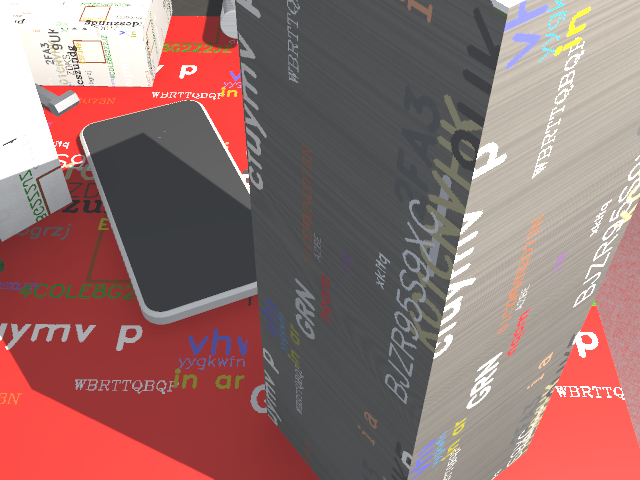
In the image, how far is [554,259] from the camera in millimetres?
180

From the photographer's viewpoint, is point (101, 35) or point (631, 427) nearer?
point (631, 427)

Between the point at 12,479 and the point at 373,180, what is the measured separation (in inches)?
8.17

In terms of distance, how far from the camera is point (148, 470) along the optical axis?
28.7cm

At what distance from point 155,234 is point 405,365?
20.6 centimetres

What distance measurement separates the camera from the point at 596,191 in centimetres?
17.1

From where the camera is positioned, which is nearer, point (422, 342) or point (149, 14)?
point (422, 342)

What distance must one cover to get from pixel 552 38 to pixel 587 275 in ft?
0.336

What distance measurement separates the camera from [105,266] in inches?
14.04

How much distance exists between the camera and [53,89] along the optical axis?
45.1 centimetres

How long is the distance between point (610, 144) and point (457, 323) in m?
0.050

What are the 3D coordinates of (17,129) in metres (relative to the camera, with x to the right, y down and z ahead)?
(-0.136, -0.050, 0.338)

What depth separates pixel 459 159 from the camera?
13.0 centimetres

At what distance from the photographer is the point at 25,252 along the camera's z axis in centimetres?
36.2

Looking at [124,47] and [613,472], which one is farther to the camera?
[124,47]

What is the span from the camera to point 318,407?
9.79 inches

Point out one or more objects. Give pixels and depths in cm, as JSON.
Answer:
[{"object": "hex key", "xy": [56, 101], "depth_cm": 43.0}]

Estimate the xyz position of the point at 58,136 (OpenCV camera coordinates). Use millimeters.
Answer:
(-146, -58, 421)
